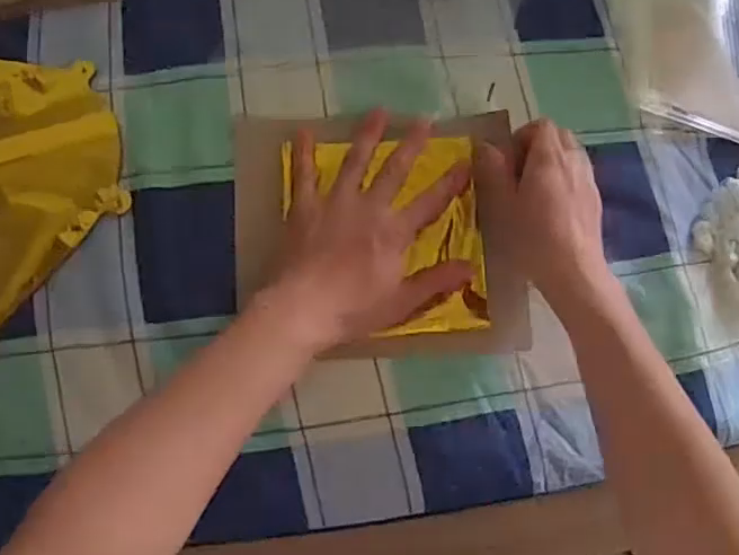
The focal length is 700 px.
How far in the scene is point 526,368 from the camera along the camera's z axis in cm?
45.4

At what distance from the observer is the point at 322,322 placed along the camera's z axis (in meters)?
0.396

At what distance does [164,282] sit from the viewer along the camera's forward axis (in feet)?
1.398

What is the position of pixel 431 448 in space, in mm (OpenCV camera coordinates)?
(40, 110, 436)

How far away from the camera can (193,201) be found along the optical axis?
43.9cm

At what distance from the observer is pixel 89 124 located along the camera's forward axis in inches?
17.02

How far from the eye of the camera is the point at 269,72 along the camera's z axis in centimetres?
46.3

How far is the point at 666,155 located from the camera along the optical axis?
0.498m

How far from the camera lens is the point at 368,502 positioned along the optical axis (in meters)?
0.418

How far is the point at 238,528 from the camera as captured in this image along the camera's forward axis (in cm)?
41.4
